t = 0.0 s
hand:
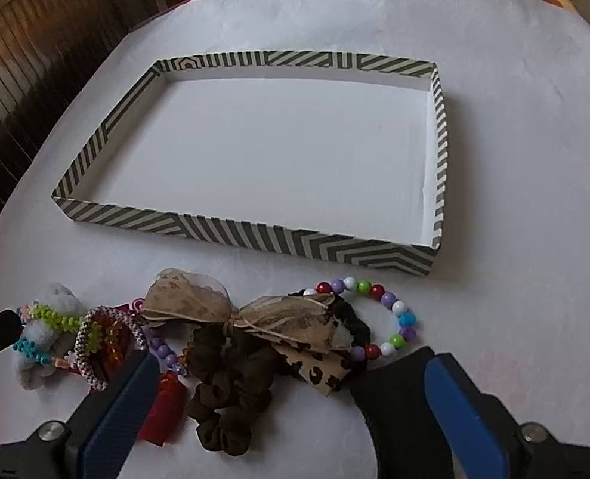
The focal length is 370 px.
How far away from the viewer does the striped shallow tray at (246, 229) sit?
240 mm
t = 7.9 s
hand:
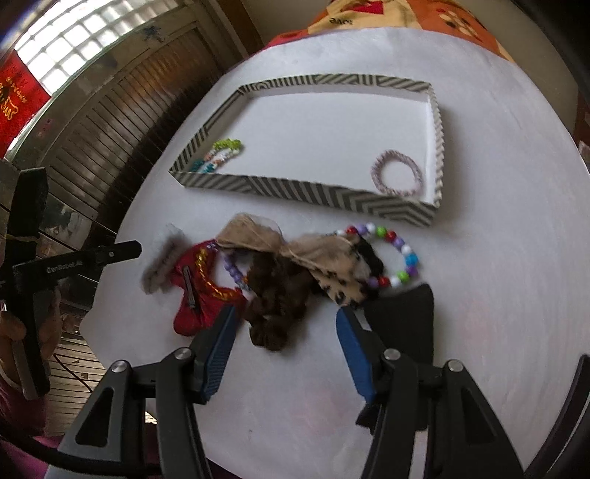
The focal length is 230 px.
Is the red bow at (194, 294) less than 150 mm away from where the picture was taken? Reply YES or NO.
NO
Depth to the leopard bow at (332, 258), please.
151 mm
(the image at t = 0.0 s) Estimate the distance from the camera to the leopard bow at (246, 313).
200 mm
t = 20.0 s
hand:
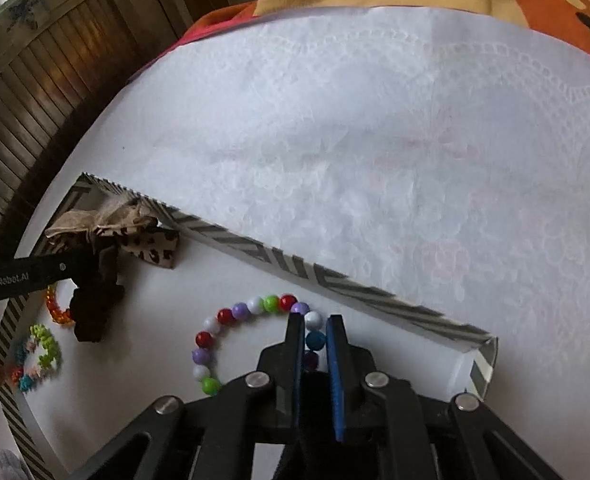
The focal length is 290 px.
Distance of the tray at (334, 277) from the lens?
117 mm
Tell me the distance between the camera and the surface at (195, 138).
230 mm
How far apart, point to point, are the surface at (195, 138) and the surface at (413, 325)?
216 mm
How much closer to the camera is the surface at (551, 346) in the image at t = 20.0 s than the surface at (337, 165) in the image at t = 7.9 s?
126 mm
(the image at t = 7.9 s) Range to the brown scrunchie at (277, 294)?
175 mm
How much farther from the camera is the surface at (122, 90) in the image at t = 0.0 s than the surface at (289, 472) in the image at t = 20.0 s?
340 mm
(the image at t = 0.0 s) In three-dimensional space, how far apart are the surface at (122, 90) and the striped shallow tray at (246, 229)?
344 mm
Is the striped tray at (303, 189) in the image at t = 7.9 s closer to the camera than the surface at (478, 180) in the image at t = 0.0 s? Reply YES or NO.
YES
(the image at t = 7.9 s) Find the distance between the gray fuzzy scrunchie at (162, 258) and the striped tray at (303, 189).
163 mm
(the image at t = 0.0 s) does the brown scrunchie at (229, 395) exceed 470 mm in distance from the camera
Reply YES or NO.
NO
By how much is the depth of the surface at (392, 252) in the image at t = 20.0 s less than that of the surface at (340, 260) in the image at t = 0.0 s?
92 mm
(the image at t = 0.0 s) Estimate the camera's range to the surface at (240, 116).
356 mm
